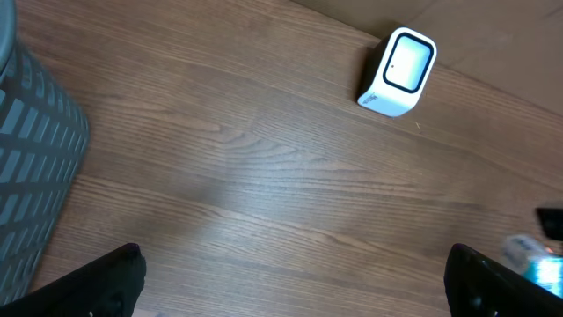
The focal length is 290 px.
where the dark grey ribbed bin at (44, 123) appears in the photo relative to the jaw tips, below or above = Above.
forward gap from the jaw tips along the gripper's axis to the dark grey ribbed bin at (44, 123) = 6.5 inches.
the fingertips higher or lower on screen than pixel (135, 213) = Lower.
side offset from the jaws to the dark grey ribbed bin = Left by 8.2 inches.
